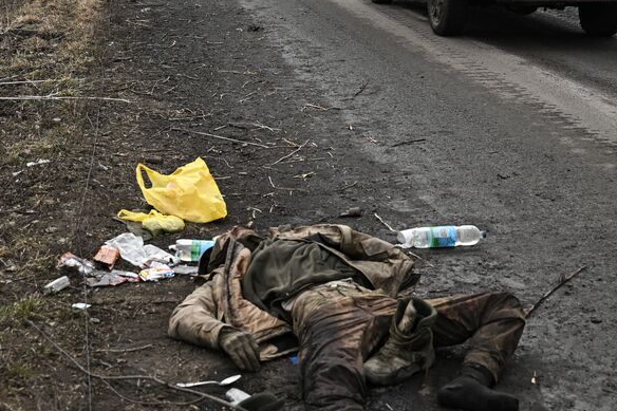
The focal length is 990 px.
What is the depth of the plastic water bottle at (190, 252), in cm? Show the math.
Edges: (170, 246), (210, 248)
True size ≈ 20.8 cm
Size in pixels = √((210 - 170)² + (248 - 246)²) = 40 px
Depth = focal length · true size / size in pixels = 990 · 20.8 / 40 = 514.8 cm
